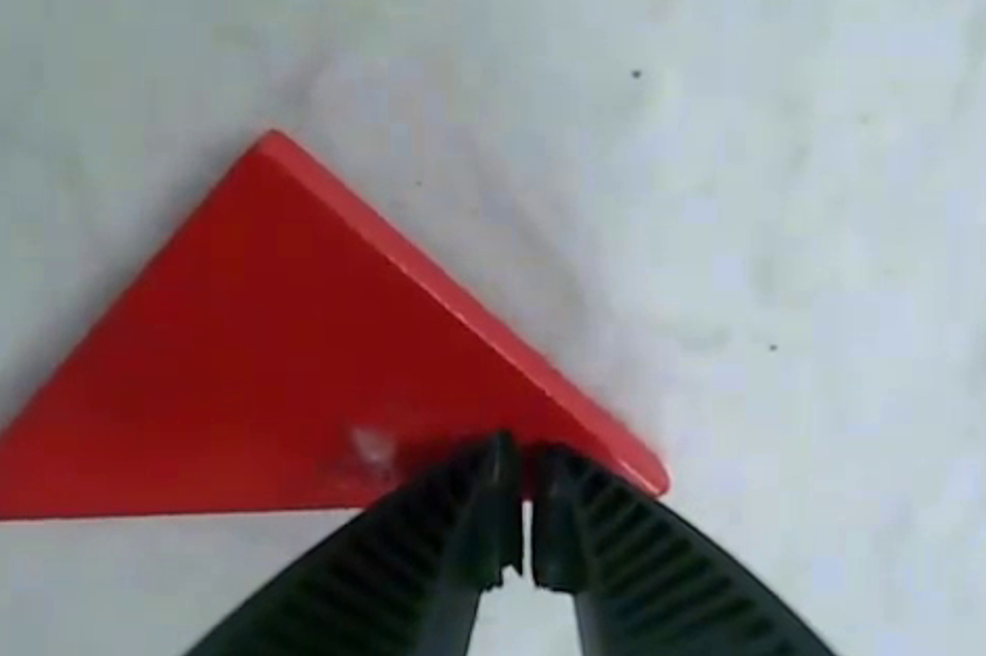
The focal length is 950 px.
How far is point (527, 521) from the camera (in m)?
0.127
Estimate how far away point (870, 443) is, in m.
0.132
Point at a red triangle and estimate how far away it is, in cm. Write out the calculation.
Position in the image: (291, 360)
Edge pixels: (288, 138), (305, 509)
Span in pixels = sqrt((305 - 288)^2 + (509 - 138)^2) = 371 px
Real span: about 4.9 cm
Depth = focal length * real span / span in pixels = 950 * 4.9 / 371 = 12.5 cm
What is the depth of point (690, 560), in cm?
10.1
